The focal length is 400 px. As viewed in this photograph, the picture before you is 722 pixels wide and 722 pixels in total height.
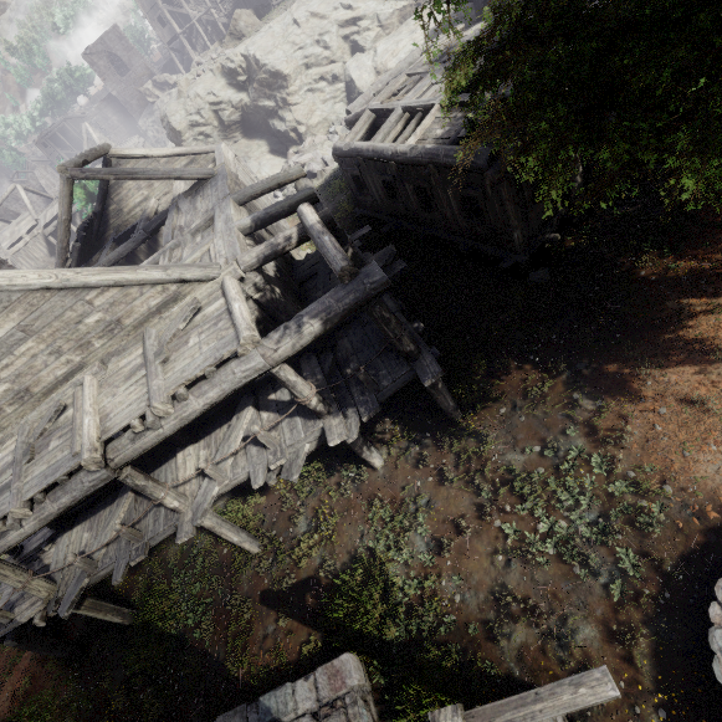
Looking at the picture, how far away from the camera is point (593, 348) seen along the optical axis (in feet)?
31.7

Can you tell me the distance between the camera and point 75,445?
822cm

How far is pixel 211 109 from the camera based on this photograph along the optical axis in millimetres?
26650

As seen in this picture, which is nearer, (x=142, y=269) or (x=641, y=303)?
(x=142, y=269)

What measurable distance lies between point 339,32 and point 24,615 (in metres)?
30.7

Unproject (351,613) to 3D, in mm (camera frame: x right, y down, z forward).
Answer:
(-228, 5427, 8333)

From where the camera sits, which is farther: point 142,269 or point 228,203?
point 228,203

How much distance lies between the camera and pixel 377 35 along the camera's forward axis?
2455 cm

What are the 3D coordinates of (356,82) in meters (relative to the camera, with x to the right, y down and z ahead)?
(-0.35, -16.36, 24.08)

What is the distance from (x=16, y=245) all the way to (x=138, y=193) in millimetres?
29416

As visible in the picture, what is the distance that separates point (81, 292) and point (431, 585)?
9.78m

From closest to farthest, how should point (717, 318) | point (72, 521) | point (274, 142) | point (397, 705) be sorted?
point (397, 705) → point (717, 318) → point (72, 521) → point (274, 142)

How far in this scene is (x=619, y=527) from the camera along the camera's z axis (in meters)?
7.40

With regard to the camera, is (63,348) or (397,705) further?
(63,348)

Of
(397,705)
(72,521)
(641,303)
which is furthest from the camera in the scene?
(72,521)

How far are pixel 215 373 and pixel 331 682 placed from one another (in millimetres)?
6585

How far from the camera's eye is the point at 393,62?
22978 millimetres

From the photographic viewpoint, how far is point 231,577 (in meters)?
11.1

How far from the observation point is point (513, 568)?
787 cm

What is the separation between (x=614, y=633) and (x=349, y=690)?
4874 mm

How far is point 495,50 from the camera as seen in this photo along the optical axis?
8382 mm

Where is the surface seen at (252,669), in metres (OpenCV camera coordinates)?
(-2.58, 7.33, 9.10)

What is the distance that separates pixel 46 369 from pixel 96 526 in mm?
4728
